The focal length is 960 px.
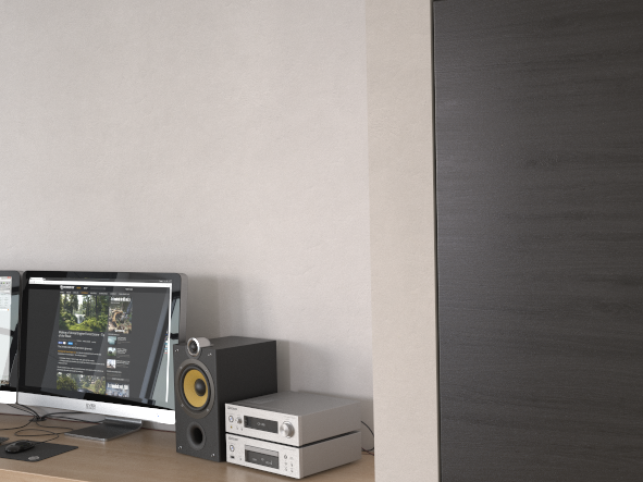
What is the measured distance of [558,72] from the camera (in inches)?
77.0

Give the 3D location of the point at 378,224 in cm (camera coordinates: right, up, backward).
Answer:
(12, 4, -214)

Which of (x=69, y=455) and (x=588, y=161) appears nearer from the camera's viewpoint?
(x=588, y=161)

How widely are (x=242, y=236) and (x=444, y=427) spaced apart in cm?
113

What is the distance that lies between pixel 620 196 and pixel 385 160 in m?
0.50

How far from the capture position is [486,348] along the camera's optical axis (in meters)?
2.04

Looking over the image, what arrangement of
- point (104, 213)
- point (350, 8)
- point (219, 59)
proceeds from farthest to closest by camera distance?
1. point (104, 213)
2. point (219, 59)
3. point (350, 8)

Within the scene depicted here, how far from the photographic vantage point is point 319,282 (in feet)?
9.48

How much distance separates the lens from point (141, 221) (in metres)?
3.18

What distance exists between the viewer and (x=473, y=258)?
205 centimetres

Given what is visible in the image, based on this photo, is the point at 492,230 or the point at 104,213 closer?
the point at 492,230

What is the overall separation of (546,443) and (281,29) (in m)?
1.52

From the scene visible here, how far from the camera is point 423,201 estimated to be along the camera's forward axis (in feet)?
6.86

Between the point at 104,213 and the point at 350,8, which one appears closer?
the point at 350,8

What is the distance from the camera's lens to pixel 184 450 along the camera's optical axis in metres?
2.83

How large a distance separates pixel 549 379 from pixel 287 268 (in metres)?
1.13

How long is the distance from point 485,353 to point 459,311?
0.34ft

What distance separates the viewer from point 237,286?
3022mm

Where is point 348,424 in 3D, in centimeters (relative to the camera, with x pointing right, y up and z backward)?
(8, -51, -267)

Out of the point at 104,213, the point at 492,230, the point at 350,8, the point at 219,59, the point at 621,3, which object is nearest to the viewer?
the point at 621,3

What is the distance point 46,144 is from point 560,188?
2.02 metres

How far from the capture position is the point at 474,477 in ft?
6.77

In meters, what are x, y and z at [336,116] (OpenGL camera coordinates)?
(0.04, 0.36, -2.84)
